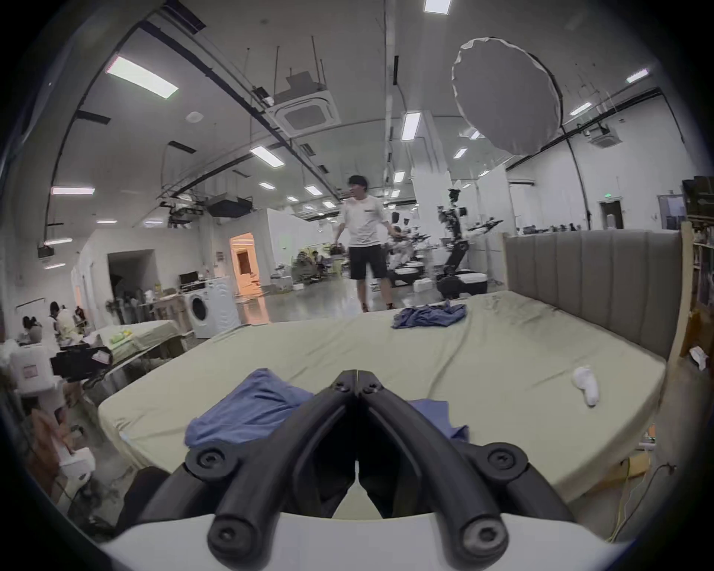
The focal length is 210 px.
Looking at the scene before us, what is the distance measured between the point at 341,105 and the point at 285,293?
5.894 metres

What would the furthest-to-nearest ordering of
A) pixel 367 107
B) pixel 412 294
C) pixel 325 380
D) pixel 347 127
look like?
pixel 347 127, pixel 367 107, pixel 412 294, pixel 325 380

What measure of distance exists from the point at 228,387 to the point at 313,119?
3.911m

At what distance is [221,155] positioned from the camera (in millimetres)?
5124

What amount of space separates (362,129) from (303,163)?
8.585 ft

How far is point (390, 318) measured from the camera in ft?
3.634

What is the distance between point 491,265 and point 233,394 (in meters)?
3.828

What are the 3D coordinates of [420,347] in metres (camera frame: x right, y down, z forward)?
(0.227, 0.220, 0.721)

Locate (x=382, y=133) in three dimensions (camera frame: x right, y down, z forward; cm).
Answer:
(89.3, -534.0, 616.1)

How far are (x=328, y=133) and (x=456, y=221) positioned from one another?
6059mm

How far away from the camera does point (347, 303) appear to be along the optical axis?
12.335 ft

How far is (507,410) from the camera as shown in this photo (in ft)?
1.055

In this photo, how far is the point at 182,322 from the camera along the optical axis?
8.746 feet

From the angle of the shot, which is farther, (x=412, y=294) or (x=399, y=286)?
(x=399, y=286)

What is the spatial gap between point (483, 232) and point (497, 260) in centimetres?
90.9

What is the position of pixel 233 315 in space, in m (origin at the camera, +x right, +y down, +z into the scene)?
(-1.935, 0.470, 2.948)

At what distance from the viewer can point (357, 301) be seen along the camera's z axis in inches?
148.09

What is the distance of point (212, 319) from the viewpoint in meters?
2.508

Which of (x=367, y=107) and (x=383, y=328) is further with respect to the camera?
(x=367, y=107)

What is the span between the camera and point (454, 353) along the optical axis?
24.29 inches

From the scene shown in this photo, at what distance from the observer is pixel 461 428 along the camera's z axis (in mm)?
311

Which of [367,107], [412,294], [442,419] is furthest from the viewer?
[367,107]
